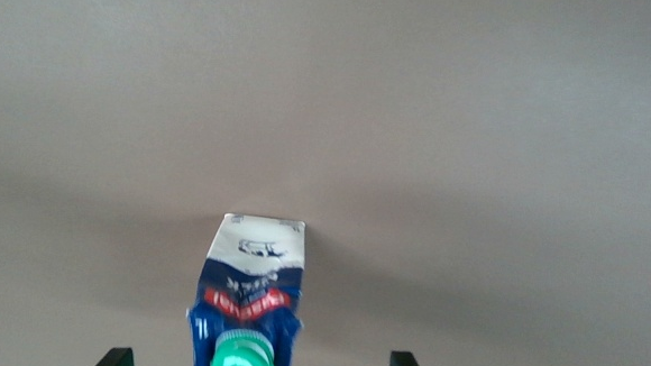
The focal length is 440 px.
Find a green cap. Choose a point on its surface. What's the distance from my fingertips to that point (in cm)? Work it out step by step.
Where the fingertips would meet: at (266, 362), depth ~ 16.4 cm
Green cap: at (243, 362), depth ~ 21.7 cm
Forward = object depth - fingertip depth = 21.7 - 16.4 = 5.3 cm
Right of the fingertips ~ -1.5 cm
Down from the fingertips ~ 2.0 cm
Straight-line distance = sqrt(forward**2 + right**2 + down**2) = sqrt(5.3**2 + (-1.5)**2 + 2.0**2) = 5.9 cm
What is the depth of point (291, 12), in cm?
35.8
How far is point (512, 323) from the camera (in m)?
0.427
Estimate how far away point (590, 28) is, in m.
0.358
